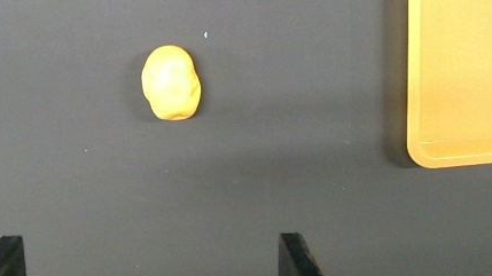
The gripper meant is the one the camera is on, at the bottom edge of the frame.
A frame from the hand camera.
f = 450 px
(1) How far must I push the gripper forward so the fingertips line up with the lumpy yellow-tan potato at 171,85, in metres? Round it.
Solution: It's 0.36 m.
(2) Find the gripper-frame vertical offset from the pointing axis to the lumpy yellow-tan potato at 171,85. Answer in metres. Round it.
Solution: The gripper should go 0.04 m up.
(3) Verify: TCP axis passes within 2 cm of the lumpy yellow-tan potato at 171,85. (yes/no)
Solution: no
